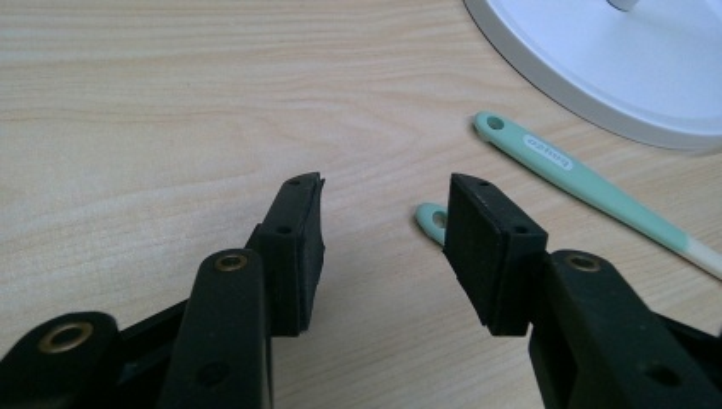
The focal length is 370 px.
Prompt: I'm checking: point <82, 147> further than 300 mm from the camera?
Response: no

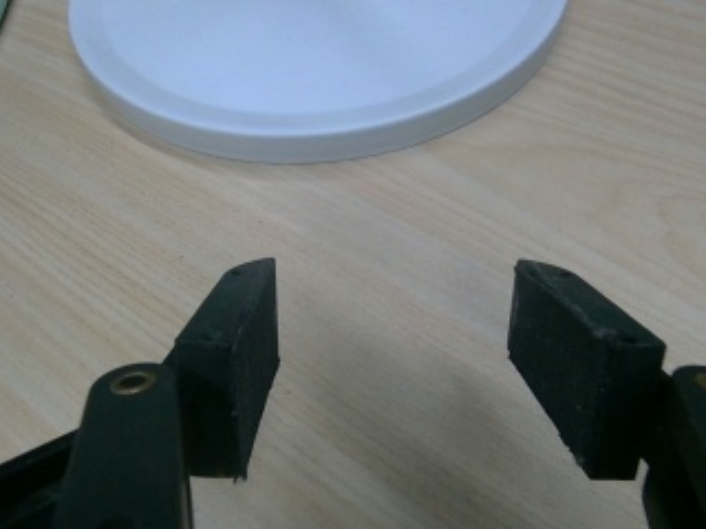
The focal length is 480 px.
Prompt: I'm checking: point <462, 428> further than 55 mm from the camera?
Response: yes

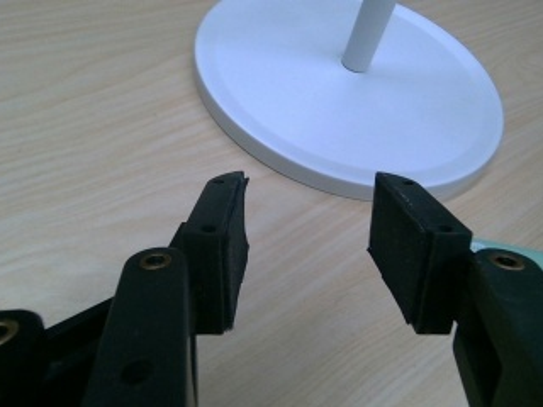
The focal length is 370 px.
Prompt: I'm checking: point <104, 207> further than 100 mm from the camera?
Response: yes

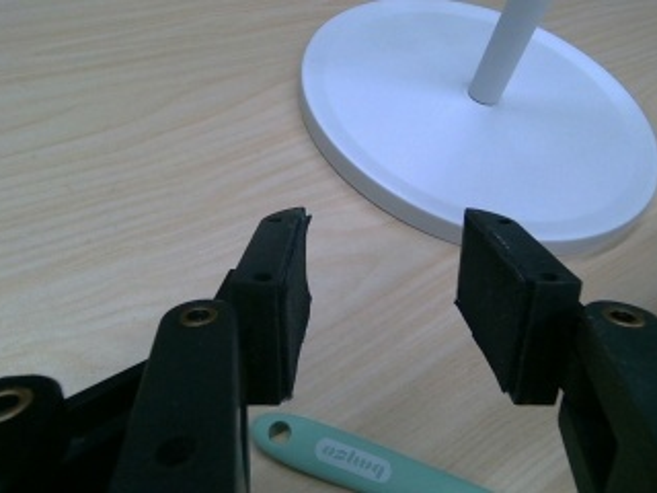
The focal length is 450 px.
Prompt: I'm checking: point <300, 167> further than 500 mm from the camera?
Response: no

